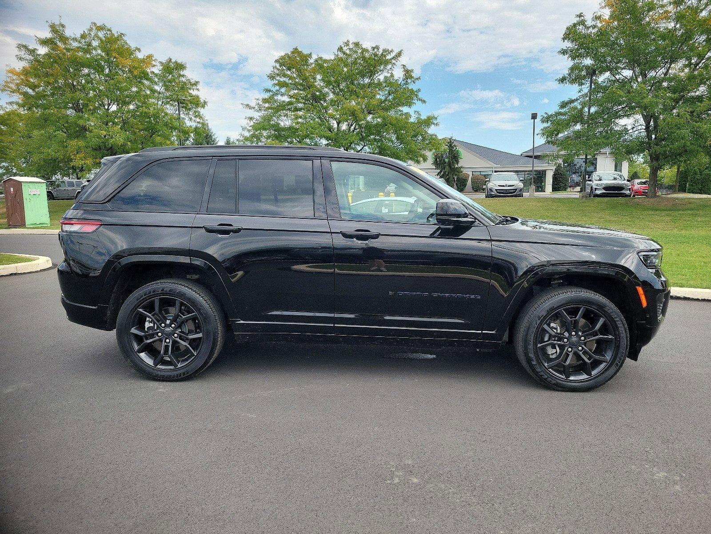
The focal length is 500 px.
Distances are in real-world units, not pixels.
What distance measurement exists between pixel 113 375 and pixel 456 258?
9.95 feet

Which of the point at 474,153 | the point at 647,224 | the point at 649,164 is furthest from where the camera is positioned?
the point at 474,153

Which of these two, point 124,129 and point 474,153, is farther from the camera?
point 474,153

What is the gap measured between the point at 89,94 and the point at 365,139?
14.8 metres

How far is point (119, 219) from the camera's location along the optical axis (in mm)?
4152

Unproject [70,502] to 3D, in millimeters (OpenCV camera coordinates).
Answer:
(-1409, 1160, 2486)

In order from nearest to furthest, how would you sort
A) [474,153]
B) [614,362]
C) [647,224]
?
[614,362], [647,224], [474,153]

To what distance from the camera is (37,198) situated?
20.6 meters

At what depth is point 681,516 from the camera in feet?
7.81

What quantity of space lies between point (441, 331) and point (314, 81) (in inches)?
938

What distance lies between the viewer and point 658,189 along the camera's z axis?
49.5m

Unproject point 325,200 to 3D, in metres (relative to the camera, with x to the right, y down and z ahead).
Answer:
(-0.25, -0.55, 4.11)

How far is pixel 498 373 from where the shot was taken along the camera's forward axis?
4367mm

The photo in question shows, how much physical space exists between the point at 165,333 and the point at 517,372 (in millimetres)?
3018

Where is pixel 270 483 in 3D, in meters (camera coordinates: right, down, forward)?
(-0.45, 1.14, 2.65)

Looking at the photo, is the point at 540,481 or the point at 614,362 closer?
the point at 540,481

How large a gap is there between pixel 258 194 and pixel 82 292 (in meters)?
1.69

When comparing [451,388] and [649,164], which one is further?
[649,164]

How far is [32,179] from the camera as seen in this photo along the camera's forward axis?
65.7 ft

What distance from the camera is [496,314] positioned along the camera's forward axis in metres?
3.97

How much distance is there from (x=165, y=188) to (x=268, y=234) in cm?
100

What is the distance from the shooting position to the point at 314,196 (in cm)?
412

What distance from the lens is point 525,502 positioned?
2.50 metres
